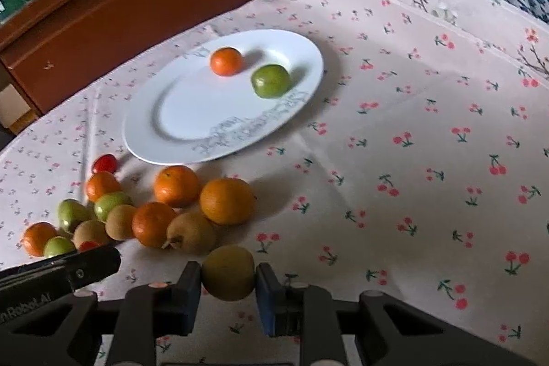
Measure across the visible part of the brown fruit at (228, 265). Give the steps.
Real size ≈ 2.4 cm
Edge pixels: (227, 245), (230, 301)
Apparent size = sqrt((230 - 227)^2 + (301 - 245)^2) = 56 px
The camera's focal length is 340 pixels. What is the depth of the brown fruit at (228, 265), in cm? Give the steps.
Distance = focal length * real size / apparent size = 340 * 2.4 / 56 = 14.6 cm
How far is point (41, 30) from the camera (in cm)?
39.4
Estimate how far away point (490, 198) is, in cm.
15.4
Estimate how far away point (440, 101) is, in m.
0.21
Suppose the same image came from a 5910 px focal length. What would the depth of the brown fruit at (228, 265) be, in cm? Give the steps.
Distance = focal length * real size / apparent size = 5910 * 2.4 / 56 = 253.3 cm
